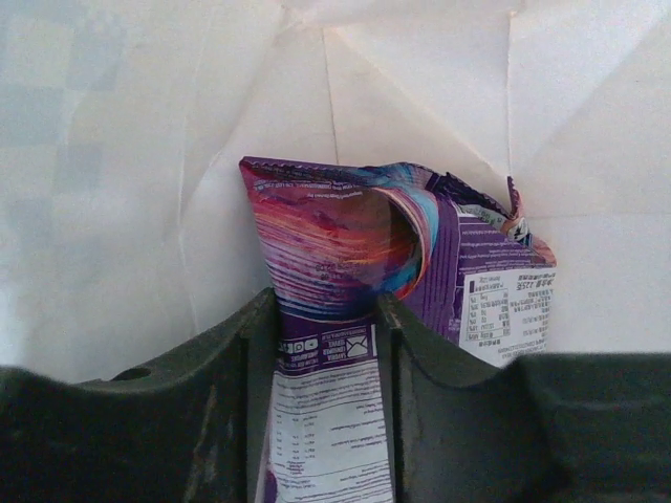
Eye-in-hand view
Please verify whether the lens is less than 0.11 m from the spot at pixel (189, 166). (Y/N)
N
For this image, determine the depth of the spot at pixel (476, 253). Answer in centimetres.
about 15.4 cm
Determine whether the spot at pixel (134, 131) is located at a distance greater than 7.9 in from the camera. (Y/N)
N
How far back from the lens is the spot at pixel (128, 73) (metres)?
about 0.121 m
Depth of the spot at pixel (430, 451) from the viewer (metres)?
about 0.058 m
